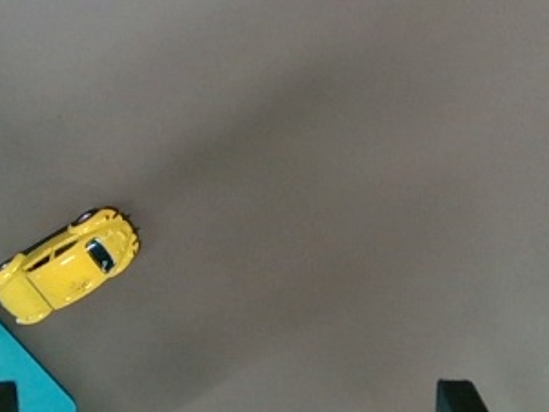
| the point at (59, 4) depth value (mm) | 440 |
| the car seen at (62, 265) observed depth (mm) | 477 |
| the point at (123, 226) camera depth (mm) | 496 |
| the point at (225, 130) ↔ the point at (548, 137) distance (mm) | 241 |
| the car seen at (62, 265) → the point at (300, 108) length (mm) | 192 |
